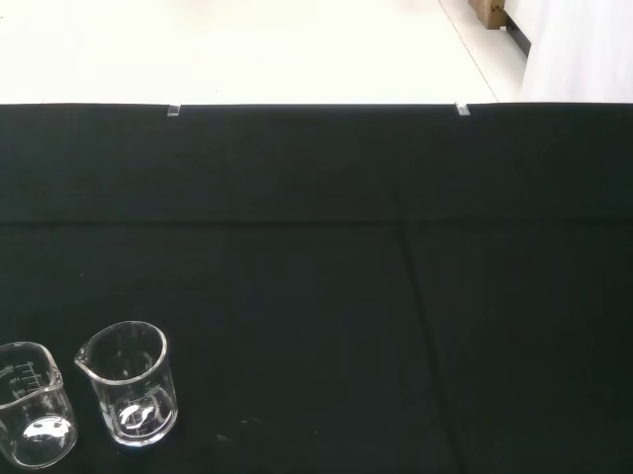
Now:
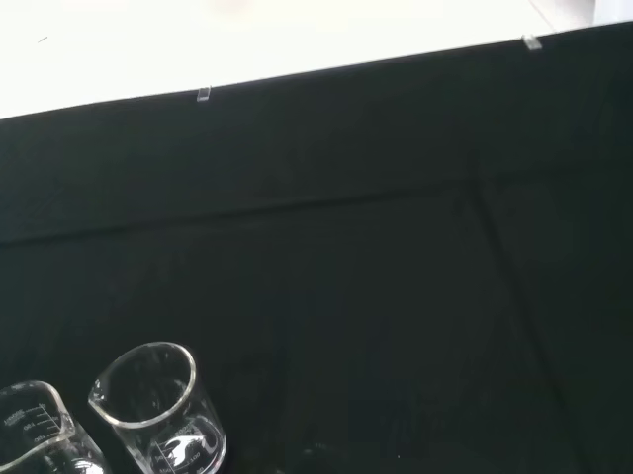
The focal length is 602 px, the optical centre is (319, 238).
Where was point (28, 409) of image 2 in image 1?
[17, 365]
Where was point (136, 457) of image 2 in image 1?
[106, 412]
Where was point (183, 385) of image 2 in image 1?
[151, 359]
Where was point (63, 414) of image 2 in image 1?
[54, 368]
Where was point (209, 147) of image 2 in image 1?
[177, 160]
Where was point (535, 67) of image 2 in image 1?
[462, 132]
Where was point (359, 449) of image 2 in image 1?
[287, 423]
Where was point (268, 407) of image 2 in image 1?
[215, 385]
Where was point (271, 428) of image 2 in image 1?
[217, 401]
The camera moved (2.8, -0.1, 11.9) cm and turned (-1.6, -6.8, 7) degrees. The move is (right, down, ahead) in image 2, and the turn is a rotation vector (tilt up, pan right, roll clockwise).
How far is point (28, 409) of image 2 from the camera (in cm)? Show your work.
Same point in image 1: (17, 365)
Lens distortion: small
Corrected for the turn = (17, 365) rotated by (1.6, 6.8, -7) degrees = (119, 372)
Shift in x = 119 - 28 = 91 px
Pixels from centre = 119 - 319 = -200 px
Depth = (focal length * move right - pixels from centre * move ahead) / shift = (602 * 2.8 - (-200) * 11.9) / 91 = (1685.6 - (-2380)) / 91 = 4065.6 / 91 = 44.7 cm
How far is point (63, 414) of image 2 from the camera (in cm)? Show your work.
Same point in image 1: (54, 368)
Lens distortion: small
Corrected for the turn = (54, 368) rotated by (1.6, 6.8, -7) degrees = (152, 371)
Shift in x = 152 - 63 = 89 px
Pixels from centre = 152 - 319 = -167 px
Depth = (focal length * move right - pixels from centre * move ahead) / shift = (602 * 2.8 - (-167) * 11.9) / 89 = (1685.6 - (-1987.3)) / 89 = 3672.9 / 89 = 41.3 cm
